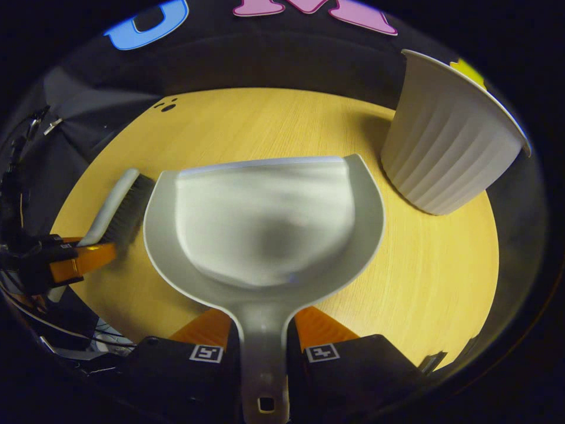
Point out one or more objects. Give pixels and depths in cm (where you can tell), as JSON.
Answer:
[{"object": "round yellow wood-grain desktop", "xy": [432, 282]}, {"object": "ribbed white plastic garbage bin", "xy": [444, 147]}, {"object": "pale grey plastic dustpan", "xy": [267, 229], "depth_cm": 16.6}]

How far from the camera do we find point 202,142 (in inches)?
13.13

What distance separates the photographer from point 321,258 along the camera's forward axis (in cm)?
15.3

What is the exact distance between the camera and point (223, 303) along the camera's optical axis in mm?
110

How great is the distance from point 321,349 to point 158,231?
15.9 cm

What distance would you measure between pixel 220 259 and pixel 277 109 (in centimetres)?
39.3

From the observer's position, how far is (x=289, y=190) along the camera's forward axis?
17.5cm

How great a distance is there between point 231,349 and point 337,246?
0.397ft

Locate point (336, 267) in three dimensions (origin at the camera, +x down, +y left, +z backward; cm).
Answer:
(5.0, -4.5, -14.1)

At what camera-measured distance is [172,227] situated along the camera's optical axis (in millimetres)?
158

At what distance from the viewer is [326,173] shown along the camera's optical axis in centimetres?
17.6

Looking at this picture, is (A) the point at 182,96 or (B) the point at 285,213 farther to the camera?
(A) the point at 182,96

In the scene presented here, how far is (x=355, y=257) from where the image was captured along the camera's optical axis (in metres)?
0.14

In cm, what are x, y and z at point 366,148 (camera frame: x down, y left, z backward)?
(-13.4, -15.9, -30.9)

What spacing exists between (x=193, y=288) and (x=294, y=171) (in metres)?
0.14

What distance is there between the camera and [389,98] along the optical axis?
0.35 meters

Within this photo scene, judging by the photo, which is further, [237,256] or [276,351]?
[237,256]

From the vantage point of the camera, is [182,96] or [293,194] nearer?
[293,194]
